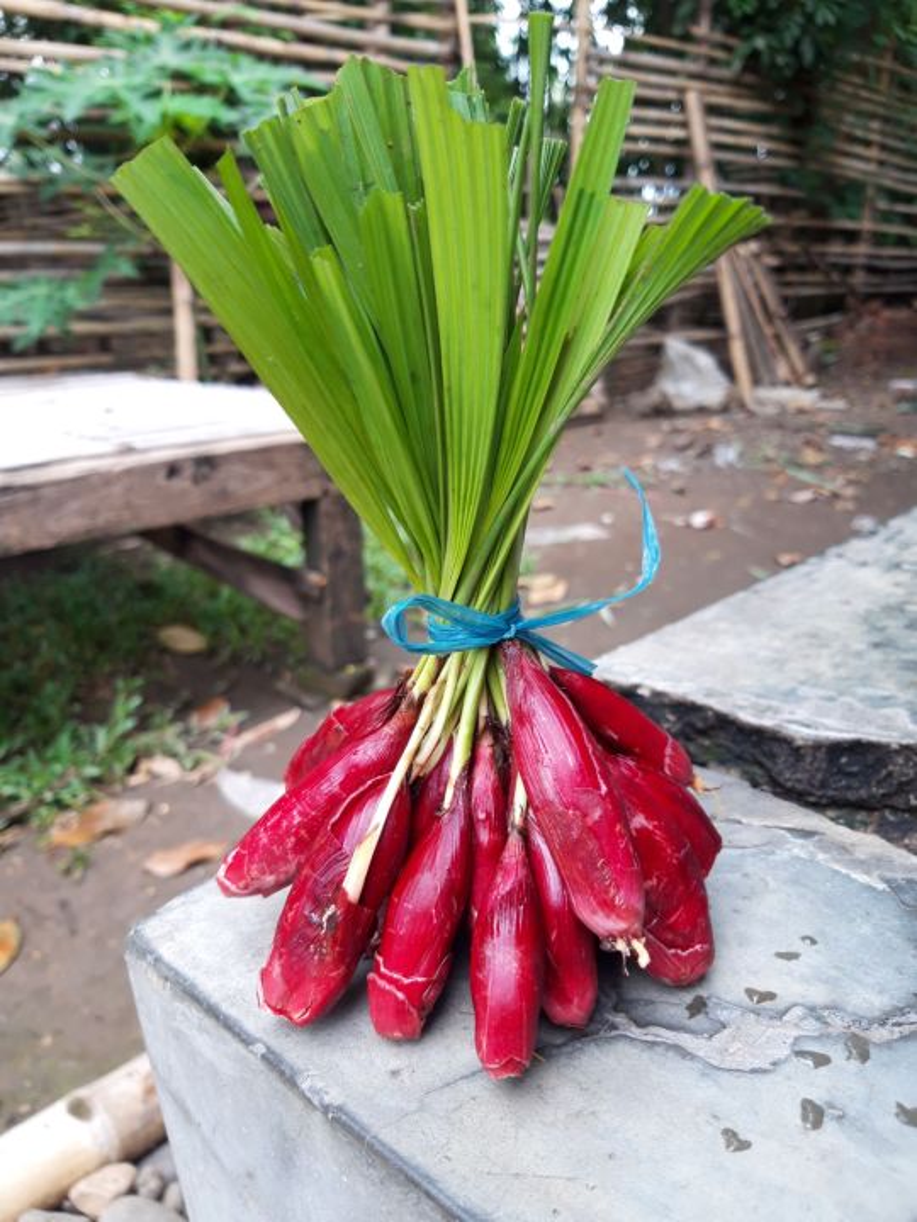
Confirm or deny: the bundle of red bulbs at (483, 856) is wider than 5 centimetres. yes
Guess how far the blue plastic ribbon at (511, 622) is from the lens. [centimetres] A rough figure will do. 32 centimetres
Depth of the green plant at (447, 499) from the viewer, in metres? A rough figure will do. 0.32 metres
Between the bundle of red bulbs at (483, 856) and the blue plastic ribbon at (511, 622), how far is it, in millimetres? 55 millimetres
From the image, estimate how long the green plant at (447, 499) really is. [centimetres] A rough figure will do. 22 centimetres
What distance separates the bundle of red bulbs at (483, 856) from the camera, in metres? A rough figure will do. 0.31 metres
